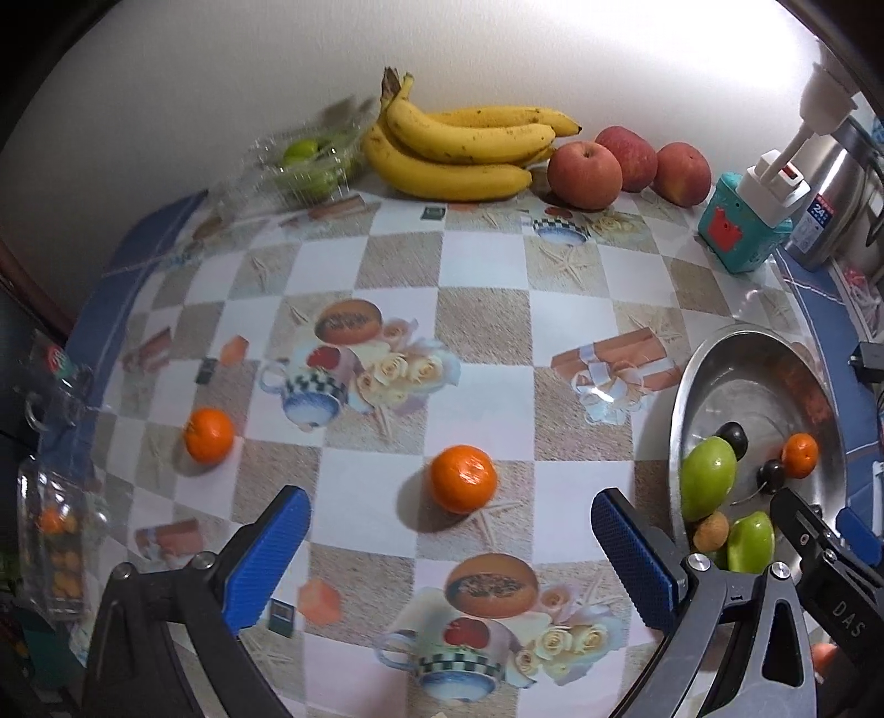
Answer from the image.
teleop here, will the orange at (462, 472) fit between the pads at 8 centimeters open? Yes or no?
Answer:
yes
Quick one: depth of the orange at (462, 472)? Tell me briefly.
Answer:
Roughly 16.5 centimeters from the viewpoint.
